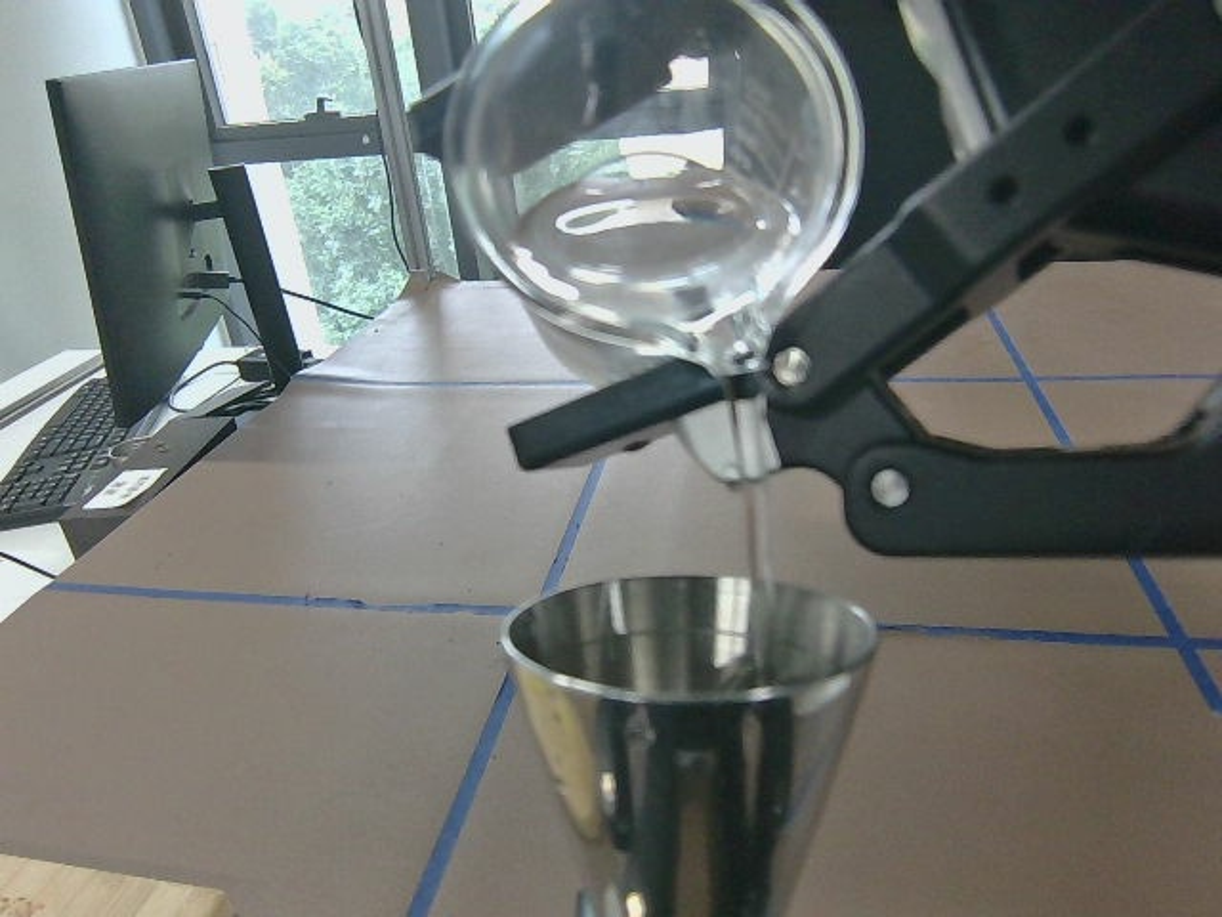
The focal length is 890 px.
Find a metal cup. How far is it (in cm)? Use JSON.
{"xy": [711, 717], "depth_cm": 17.7}
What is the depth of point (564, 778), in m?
0.223
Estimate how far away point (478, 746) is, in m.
0.504
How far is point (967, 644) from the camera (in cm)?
54.4
